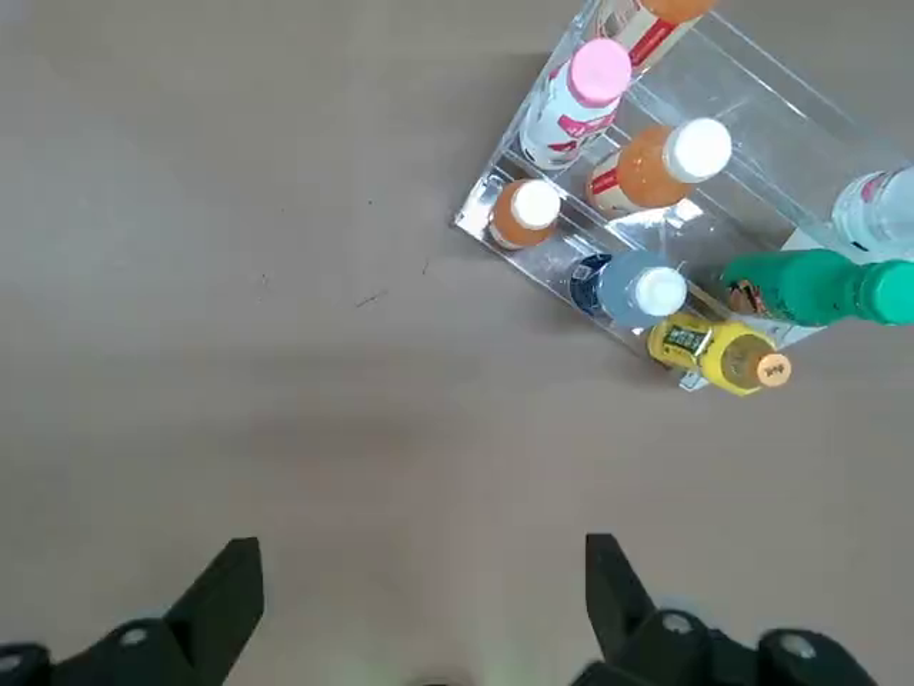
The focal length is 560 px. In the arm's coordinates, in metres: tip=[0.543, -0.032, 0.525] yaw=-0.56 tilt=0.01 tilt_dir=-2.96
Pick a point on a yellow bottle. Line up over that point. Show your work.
Yellow bottle: pixel (737, 358)
Where the gripper would land: (455, 338)
Gap right in the picture: about 0.252 m
Gap up in the picture: about 0.000 m
Picture right, in the arm's axes = (cos(yaw), sin(yaw)) = (cos(-0.56), sin(-0.56)) = (0.847, -0.531)
Picture up, in the arm's axes = (-sin(yaw), cos(yaw)) = (0.531, 0.847)
Move = gap right * picture right + gap up * picture up = 0.252 * (0.847, -0.531) + 0.000 * (0.531, 0.847) = (0.213, -0.134) m
New position = tip + move = (0.543, -0.032) + (0.213, -0.134) = (0.756, -0.166) m
Distance to move = sqrt(0.213^2 + (-0.134)^2) = 0.252 m
Lined up already (within 0.02 m)? 0.252 >= 0.02, so no
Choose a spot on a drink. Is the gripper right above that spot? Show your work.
Drink: pixel (659, 167)
Where the gripper would land: (455, 338)
Gap right in the picture: about 0.149 m
Gap up in the picture: about 0.149 m
Picture right, in the arm's axes = (cos(yaw), sin(yaw)) = (cos(-0.56), sin(-0.56)) = (0.847, -0.531)
Picture up, in the arm's axes = (-sin(yaw), cos(yaw)) = (0.531, 0.847)
Move = gap right * picture right + gap up * picture up = 0.149 * (0.847, -0.531) + 0.149 * (0.531, 0.847) = (0.205, 0.047) m
New position = tip + move = (0.543, -0.032) + (0.205, 0.047) = (0.748, 0.015) m
Distance to move = sqrt(0.205^2 + 0.047^2) = 0.210 m
Lined up (within 0.02 m)? 0.210 >= 0.02, so no
